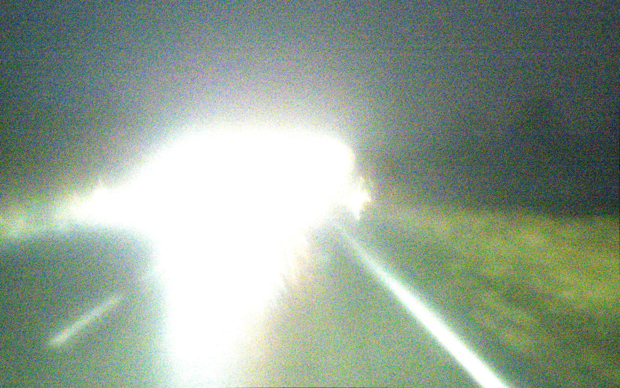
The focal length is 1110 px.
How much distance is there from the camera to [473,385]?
8287 mm

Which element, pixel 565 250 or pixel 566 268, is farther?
pixel 565 250

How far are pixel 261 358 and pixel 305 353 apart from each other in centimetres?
58

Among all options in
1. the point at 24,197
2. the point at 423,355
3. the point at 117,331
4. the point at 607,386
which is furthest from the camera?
the point at 24,197

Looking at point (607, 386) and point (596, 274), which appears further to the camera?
point (596, 274)

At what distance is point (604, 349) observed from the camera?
34.3 ft

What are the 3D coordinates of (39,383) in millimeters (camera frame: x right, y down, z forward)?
(-1966, 1410, 8119)

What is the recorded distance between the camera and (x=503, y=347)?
1029cm

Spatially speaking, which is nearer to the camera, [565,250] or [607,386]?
[607,386]

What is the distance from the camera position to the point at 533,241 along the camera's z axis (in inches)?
879

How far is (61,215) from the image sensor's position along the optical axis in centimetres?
3840

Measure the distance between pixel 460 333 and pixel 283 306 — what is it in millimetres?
2845

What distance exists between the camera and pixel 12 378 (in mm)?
8366

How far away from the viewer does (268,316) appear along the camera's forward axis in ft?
39.7

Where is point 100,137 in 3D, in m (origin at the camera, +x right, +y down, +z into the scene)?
(-10.71, -2.71, 57.15)

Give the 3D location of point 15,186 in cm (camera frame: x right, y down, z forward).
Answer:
(-1072, -12, 4055)

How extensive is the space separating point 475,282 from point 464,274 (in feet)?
3.26

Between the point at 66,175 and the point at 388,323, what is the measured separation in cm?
3707

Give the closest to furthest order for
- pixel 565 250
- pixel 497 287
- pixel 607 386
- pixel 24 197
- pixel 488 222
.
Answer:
pixel 607 386 → pixel 497 287 → pixel 565 250 → pixel 488 222 → pixel 24 197

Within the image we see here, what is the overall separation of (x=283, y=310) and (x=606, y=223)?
10644mm

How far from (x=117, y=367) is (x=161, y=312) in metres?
3.60

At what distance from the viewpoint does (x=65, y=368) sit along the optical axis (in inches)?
345

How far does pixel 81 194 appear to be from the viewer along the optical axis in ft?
153
